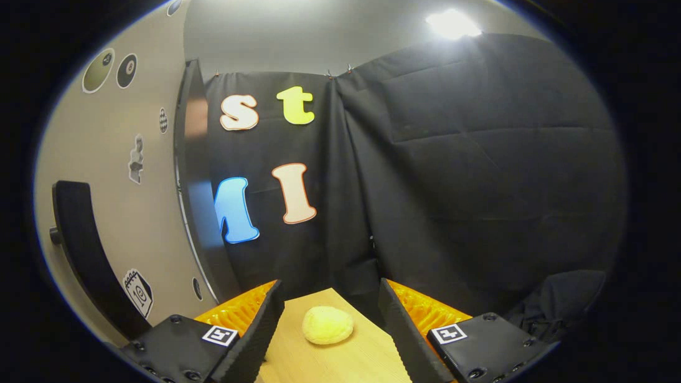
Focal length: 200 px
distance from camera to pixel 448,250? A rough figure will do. 68 centimetres.
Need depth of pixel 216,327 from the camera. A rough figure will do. 6 centimetres.
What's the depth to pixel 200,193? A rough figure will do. 37 centimetres.
